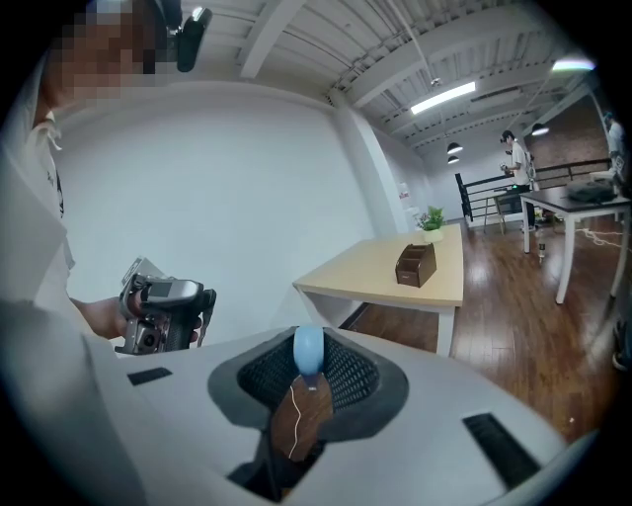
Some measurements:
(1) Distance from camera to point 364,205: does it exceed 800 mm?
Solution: Yes.
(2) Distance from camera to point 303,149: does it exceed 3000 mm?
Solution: No.
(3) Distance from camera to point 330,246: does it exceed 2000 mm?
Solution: No.
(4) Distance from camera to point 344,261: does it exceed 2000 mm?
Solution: No.
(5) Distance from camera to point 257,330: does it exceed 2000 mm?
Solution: No.
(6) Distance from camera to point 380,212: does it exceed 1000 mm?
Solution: Yes.
